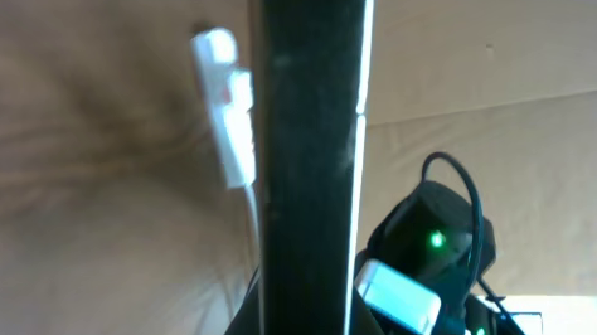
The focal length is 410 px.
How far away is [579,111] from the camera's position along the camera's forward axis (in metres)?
0.731

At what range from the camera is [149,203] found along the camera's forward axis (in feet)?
1.396

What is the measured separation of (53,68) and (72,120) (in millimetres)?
45

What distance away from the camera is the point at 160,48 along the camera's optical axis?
46.4 centimetres

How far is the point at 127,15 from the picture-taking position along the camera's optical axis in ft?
1.387

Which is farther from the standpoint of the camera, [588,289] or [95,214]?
[588,289]

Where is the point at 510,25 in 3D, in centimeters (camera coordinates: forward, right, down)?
(74.2, 39.8, -26.6)

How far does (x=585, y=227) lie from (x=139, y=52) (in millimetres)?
834

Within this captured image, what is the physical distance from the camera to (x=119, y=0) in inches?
16.29

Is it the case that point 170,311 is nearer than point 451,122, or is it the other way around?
point 170,311

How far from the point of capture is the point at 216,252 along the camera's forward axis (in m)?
0.520

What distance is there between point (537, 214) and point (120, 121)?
0.777 m

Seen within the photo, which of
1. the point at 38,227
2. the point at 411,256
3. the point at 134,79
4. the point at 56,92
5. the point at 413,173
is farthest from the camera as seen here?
the point at 413,173

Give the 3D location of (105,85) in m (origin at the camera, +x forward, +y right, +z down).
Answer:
(0.388, -0.183, -0.079)

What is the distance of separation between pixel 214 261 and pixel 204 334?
8.3cm

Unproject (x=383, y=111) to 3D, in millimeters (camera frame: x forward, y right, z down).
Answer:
(885, 186, -123)

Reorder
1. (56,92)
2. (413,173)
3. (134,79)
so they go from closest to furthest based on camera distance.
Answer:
(56,92) → (134,79) → (413,173)

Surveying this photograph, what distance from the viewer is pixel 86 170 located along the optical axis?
361 mm

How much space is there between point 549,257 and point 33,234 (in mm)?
874

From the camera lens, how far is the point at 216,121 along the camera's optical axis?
531 millimetres

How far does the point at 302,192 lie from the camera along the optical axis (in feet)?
0.178

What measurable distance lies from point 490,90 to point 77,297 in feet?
2.487

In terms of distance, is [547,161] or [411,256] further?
[547,161]
